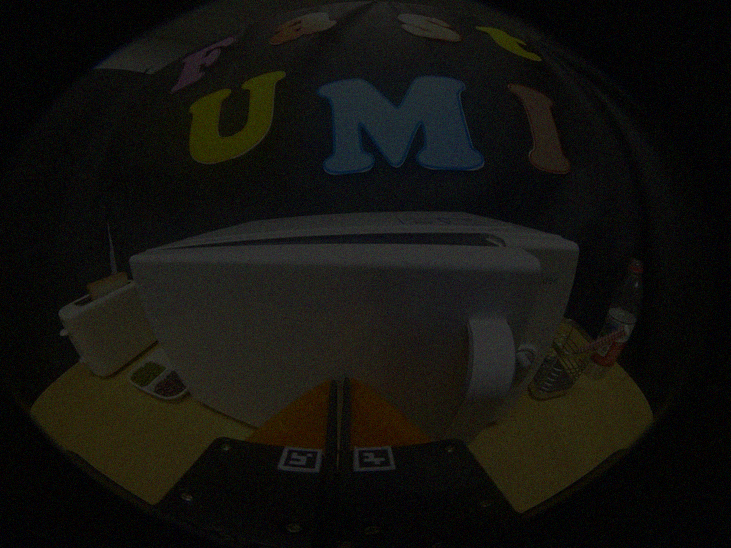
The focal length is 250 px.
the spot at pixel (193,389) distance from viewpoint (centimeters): 21.6
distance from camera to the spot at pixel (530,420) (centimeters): 21.0
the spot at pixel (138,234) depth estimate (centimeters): 53.2
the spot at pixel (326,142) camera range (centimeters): 47.7
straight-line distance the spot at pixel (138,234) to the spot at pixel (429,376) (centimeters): 87.5
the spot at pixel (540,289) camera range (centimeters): 14.1
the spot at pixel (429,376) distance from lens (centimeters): 12.2
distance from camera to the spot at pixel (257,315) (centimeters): 13.2
